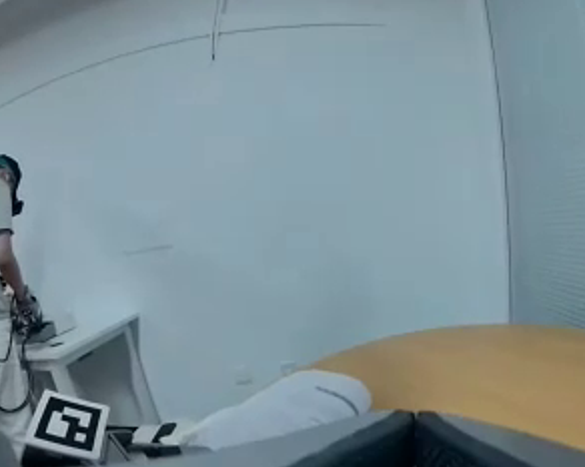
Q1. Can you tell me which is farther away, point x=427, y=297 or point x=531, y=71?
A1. Point x=427, y=297

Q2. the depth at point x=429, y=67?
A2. 1.44 m

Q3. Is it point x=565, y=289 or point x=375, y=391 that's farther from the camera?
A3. Point x=565, y=289

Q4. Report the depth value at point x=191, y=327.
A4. 1.66 m

